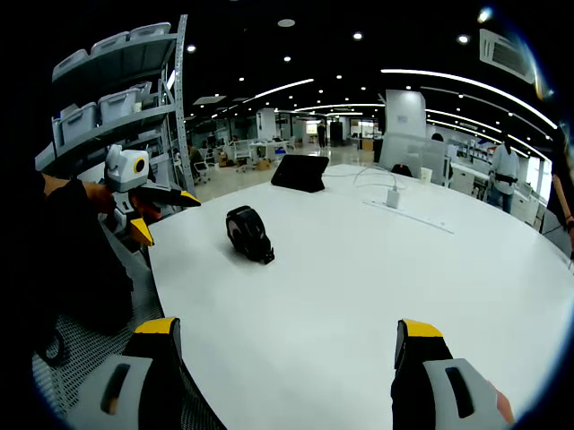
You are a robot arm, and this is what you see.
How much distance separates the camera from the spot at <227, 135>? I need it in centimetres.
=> I'd estimate 491.9 centimetres.
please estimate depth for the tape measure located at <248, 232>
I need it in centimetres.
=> It's 31.1 centimetres away.
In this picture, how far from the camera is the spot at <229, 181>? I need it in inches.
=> The depth is 139.7 inches.
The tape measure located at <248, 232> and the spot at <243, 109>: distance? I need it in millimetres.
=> Best guess: 5839 millimetres.
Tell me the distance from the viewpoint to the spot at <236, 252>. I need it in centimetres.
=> Maybe 35.5 centimetres.
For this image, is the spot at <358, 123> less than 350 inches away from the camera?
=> yep
